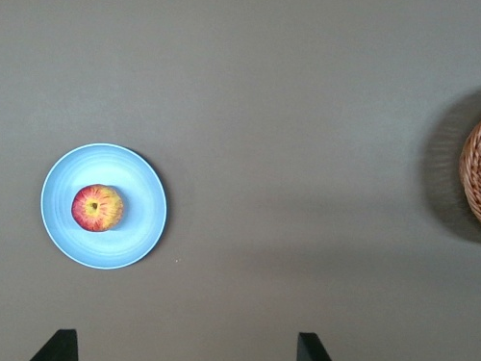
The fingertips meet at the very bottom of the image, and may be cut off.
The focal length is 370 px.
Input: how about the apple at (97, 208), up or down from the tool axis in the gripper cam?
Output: up
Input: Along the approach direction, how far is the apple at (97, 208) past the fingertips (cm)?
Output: 38.7
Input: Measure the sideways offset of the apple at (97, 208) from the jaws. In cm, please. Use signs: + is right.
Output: -15.8
